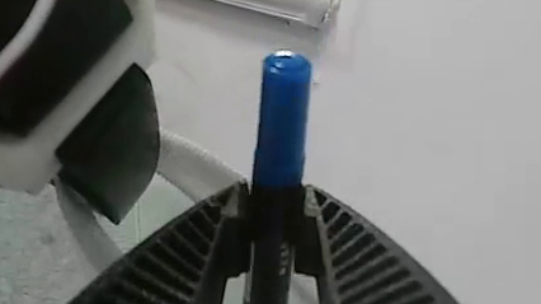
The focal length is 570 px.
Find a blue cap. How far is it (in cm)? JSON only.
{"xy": [282, 122], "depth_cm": 12.5}
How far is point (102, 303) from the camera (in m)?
0.089
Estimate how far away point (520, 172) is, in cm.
41.8
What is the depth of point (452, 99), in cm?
46.4
